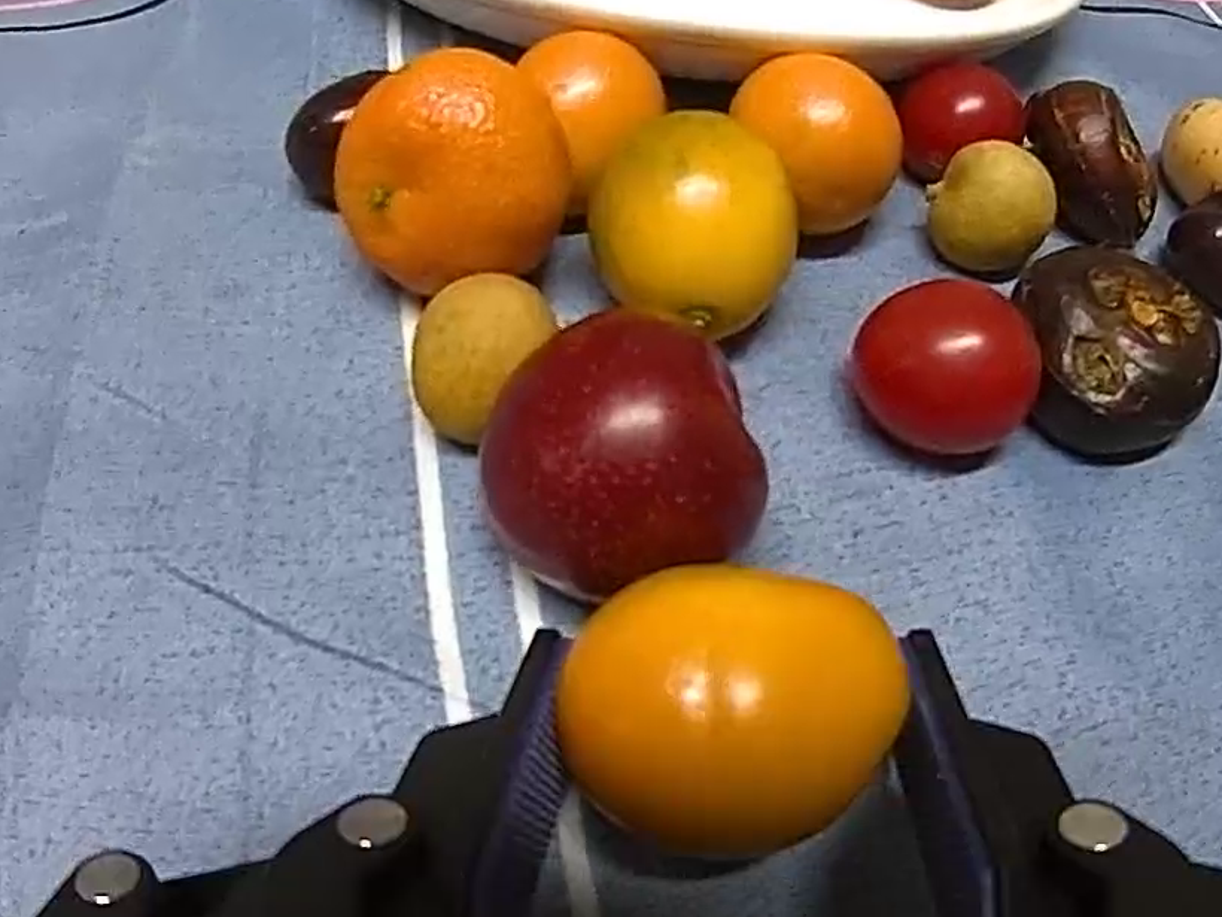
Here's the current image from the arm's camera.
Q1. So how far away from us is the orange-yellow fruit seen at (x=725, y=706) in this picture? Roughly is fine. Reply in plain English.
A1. In camera coordinates, the orange-yellow fruit seen at (x=725, y=706) has a depth of 9 cm.

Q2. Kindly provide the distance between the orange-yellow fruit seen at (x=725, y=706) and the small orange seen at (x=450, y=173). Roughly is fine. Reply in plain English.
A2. The direct distance between the orange-yellow fruit seen at (x=725, y=706) and the small orange seen at (x=450, y=173) works out to 10 cm.

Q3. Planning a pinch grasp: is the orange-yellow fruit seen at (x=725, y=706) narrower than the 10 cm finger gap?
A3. yes

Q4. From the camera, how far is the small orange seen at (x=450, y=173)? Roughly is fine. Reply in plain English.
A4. Looking through the camera, the small orange seen at (x=450, y=173) is about 14 cm away.

